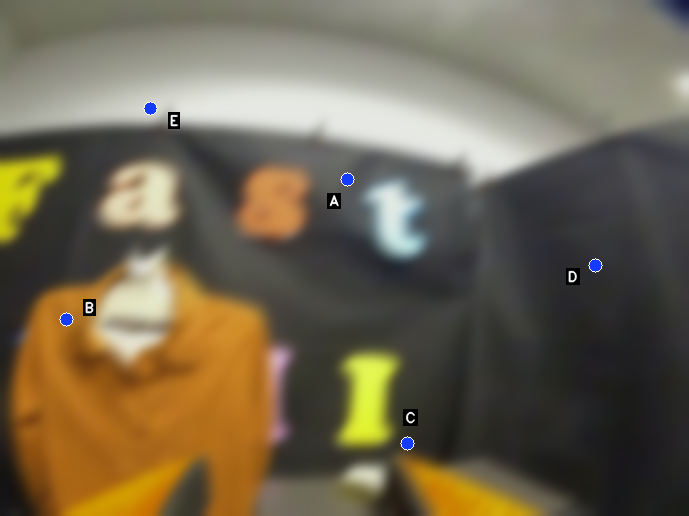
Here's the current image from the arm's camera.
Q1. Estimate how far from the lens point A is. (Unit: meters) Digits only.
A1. 1.127

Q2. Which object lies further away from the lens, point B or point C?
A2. point C

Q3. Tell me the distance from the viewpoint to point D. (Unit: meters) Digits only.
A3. 0.831

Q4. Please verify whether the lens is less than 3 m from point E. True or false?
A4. True

